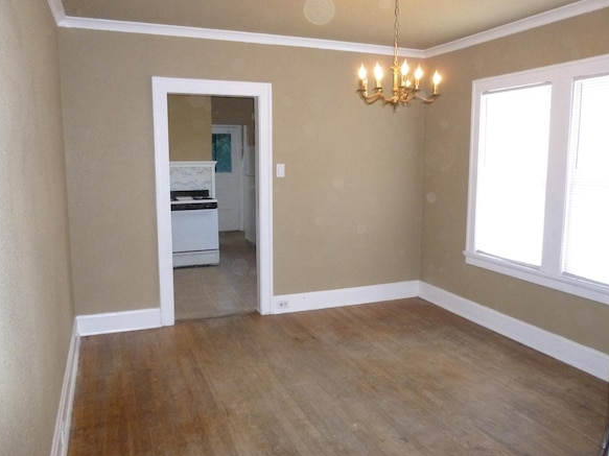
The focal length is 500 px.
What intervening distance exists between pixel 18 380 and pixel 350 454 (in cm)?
171

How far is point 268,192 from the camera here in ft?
15.6

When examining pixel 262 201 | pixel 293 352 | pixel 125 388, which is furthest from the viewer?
pixel 262 201

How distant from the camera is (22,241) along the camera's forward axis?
1.87m

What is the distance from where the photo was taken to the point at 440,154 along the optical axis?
505 cm

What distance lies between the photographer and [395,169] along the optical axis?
5232 mm

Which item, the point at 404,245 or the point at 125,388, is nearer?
the point at 125,388

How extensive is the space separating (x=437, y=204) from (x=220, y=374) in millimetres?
2827

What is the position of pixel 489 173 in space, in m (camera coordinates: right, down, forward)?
(1.66, -0.49, 4.47)

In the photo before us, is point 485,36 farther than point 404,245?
No

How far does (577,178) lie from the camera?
11.9 feet

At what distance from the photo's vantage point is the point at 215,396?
3278 millimetres

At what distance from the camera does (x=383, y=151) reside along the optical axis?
516 cm

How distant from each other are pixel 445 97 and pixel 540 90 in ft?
3.78

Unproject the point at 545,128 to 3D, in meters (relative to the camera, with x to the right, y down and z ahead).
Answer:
(1.88, -0.77, 3.86)

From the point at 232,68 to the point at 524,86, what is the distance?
2.49 metres

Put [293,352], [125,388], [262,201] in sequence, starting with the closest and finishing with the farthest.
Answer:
[125,388]
[293,352]
[262,201]

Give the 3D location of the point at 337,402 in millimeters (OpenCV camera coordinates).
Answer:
(215, 1119, 3203)

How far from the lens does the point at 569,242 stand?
372 centimetres

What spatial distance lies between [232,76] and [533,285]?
3.14m

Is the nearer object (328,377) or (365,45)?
(328,377)

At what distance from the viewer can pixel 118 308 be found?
4.40 meters

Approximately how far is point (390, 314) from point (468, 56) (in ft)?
8.36
